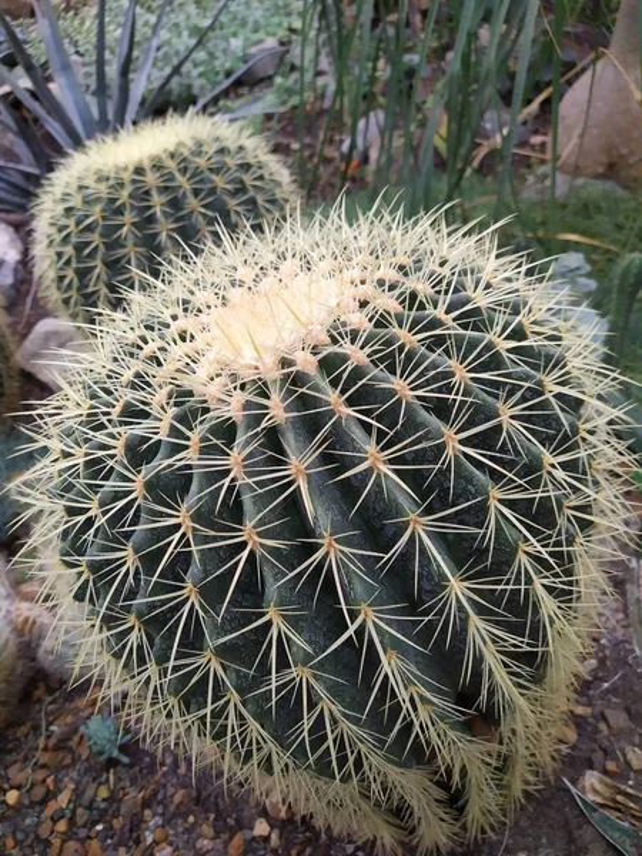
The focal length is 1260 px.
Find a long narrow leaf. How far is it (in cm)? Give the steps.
Position in the image: (236, 77)
Edge pixels: (194, 109), (287, 47)
Size in the image = √((287 - 194)² + (109 - 47)²) = 112 px
Physical size ≈ 16.1 cm
Distance from the camera = focal length · physical size / size in the image = 1260 · 16.1 / 112 = 181.1 cm
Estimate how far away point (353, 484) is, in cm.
84.7
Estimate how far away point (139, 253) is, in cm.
125.8
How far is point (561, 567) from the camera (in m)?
0.889
